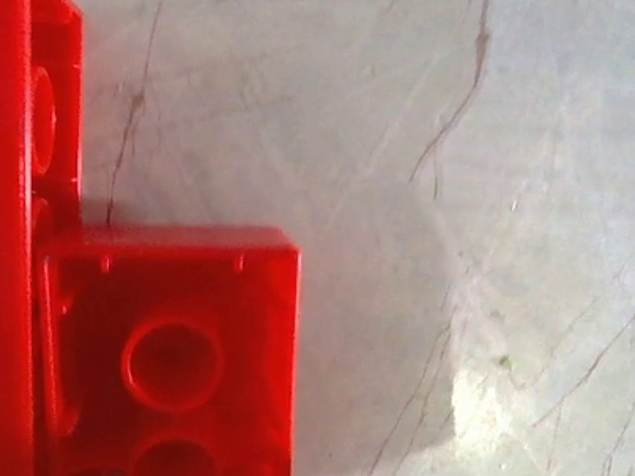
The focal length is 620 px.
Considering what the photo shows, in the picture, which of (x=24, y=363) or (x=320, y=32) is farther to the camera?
(x=320, y=32)

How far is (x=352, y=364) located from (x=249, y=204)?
3.3 centimetres

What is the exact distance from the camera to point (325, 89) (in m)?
0.097

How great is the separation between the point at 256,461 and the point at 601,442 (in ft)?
0.242

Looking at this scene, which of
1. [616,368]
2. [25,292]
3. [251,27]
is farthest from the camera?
[616,368]

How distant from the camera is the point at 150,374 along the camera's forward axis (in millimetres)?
75

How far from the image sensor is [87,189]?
92 millimetres

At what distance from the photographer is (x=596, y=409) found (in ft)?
0.382

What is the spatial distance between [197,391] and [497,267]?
0.058 meters

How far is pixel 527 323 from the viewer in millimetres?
111

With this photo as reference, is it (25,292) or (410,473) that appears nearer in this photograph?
(25,292)

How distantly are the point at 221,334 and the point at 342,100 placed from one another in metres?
0.042

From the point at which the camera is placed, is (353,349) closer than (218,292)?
No

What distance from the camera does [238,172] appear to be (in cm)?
9.6

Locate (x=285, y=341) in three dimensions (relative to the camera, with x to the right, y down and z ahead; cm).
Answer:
(-0.4, 1.3, 7.9)

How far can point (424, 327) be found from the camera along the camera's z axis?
0.350ft

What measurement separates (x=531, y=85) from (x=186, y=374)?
7.1 cm

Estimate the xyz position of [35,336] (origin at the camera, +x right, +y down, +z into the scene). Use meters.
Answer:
(-0.032, 0.011, 0.068)

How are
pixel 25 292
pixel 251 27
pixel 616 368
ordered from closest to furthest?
pixel 25 292 → pixel 251 27 → pixel 616 368

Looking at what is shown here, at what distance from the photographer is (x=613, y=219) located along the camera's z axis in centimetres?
11.0

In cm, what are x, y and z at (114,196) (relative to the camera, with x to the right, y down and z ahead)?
(-3.1, -0.6, 9.3)

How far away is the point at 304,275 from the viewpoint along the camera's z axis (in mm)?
101

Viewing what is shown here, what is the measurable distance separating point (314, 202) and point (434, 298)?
0.088 ft
